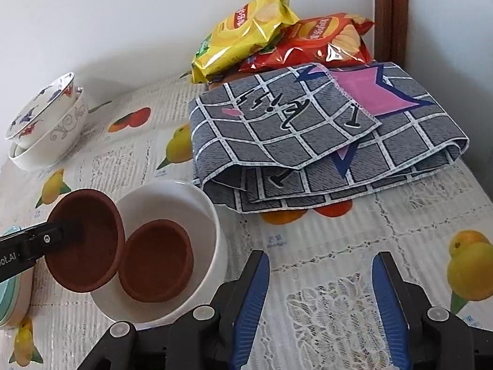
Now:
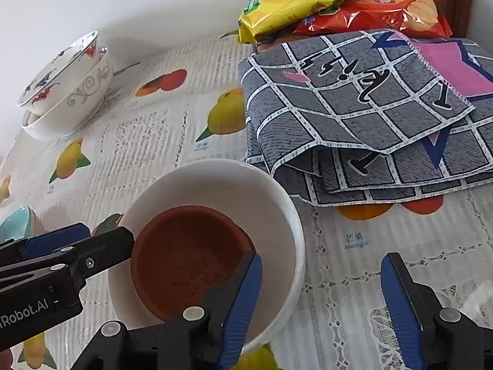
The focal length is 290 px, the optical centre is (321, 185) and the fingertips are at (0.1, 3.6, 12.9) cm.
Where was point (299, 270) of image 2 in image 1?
[216, 263]
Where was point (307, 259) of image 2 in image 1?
[234, 256]
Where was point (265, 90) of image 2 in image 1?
[204, 125]
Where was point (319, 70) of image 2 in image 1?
[251, 105]
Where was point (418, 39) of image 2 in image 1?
[342, 68]
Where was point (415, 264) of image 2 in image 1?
[324, 257]
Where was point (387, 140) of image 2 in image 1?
[299, 158]
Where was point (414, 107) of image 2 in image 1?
[327, 129]
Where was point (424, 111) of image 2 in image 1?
[335, 131]
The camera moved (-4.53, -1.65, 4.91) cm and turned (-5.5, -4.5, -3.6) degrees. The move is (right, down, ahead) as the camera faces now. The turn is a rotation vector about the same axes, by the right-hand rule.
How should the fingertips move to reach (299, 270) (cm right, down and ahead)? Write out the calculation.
In image 1: (216, 263)
Lens distortion: too large to triangulate
Depth by eye: about 12.9 cm
Right of the camera = (x - centre x) * depth / focal length = (299 - 321) * 12.9 / 290 = -1.0 cm
Down from the camera = (y - centre y) * depth / focal length = (270 - 185) * 12.9 / 290 = 3.8 cm
From the fingertips = (right, down, depth) - fingertips = (-1.0, 3.8, 12.9) - (0.1, 3.6, 12.9) = (-1.1, 0.2, 0.0) cm
Between the fingers? yes
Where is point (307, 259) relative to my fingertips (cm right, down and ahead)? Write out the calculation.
In image 1: (234, 256)
Lens distortion: too large to triangulate
Depth by eye: about 19.1 cm
Right of the camera = (x - centre x) * depth / focal length = (307 - 321) * 19.1 / 290 = -0.9 cm
Down from the camera = (y - centre y) * depth / focal length = (259 - 185) * 19.1 / 290 = 4.9 cm
From the fingertips = (right, down, depth) - fingertips = (-0.9, 4.9, 19.1) - (0.1, 3.6, 12.9) = (-1.0, 1.3, 6.2) cm
Between the fingers? no
